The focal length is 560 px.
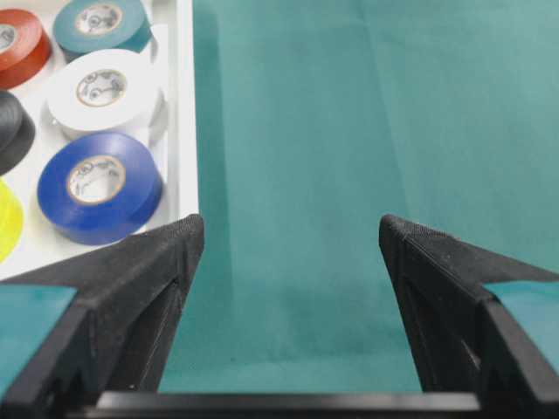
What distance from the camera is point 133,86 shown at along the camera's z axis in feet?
1.278

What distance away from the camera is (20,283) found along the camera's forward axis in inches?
4.11

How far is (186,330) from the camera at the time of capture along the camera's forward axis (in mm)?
314

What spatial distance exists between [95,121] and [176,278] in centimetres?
26.1

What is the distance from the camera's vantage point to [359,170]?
1.187 ft

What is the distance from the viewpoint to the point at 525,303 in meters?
0.092

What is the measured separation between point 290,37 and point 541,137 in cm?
19.7

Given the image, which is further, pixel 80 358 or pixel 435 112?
pixel 435 112

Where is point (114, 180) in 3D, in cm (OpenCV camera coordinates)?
(-10.4, -1.7, 36.9)

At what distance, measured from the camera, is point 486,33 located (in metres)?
0.417

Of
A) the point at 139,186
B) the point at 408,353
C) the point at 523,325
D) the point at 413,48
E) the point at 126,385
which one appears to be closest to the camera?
the point at 523,325

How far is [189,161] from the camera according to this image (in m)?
0.327

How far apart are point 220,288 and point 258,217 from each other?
52mm

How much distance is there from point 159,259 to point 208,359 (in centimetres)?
19.1

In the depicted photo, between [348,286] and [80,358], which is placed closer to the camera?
[80,358]

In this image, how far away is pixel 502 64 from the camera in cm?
39.9

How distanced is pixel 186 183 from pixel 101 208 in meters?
0.061

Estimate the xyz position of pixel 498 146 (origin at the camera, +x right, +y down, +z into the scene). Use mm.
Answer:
(148, -39, 362)

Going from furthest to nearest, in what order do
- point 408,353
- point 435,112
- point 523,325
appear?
1. point 435,112
2. point 408,353
3. point 523,325

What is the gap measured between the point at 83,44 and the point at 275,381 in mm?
285

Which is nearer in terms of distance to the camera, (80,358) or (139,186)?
(80,358)

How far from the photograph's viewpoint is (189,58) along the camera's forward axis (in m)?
0.373

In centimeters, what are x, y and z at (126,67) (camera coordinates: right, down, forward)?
(-10.4, -10.0, 39.9)
